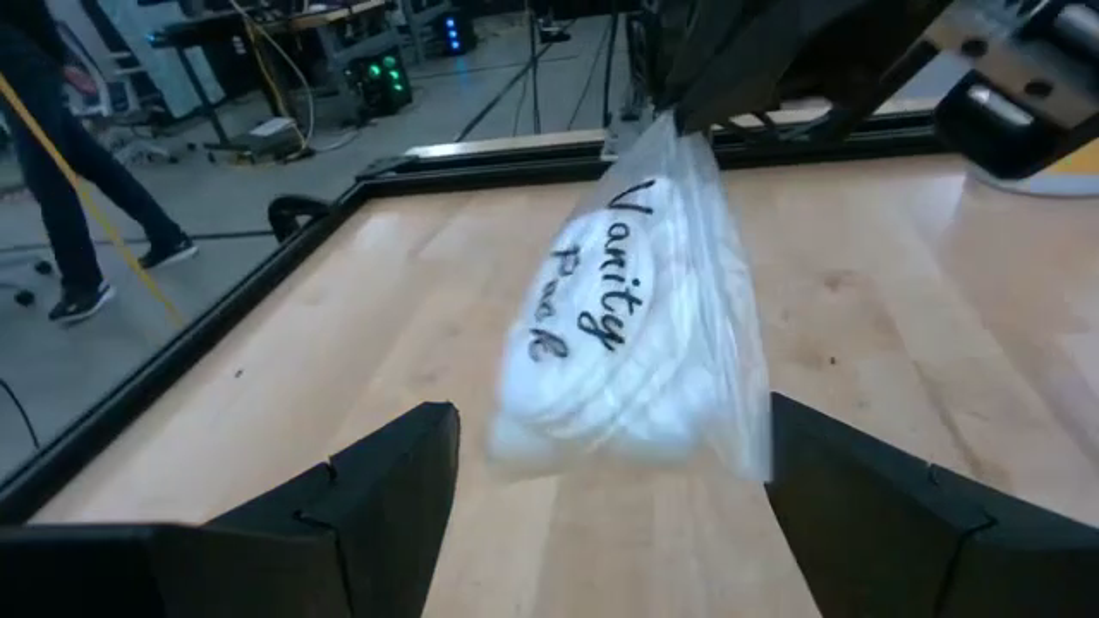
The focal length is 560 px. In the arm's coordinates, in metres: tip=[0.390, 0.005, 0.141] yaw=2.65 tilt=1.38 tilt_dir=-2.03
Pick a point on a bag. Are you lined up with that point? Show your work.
Bag: pixel (634, 327)
Going straight down, the gripper lands at: (605, 411)
Offset right in the picture ≈ 0.007 m
Offset up in the picture ≈ 0.010 m
Picture right, in the arm's axes = (cos(yaw), sin(yaw)) = (cos(2.65), sin(2.65)) = (-0.882, 0.472)
Picture up, in the arm's axes = (-sin(yaw), cos(yaw)) = (-0.472, -0.882)
Move = offset right × picture right + offset up × picture up = 0.007 × (-0.882, 0.472) + 0.010 × (-0.472, -0.882) = (-0.011, -0.006) m
Target = tip + move = (0.390, 0.005) + (-0.011, -0.006) = (0.379, -0.001) m
Distance to move = √((-0.011)² + (-0.006)²) = 0.013 m
Lined up (within 0.02 m)? 0.013 < 0.02, so yes
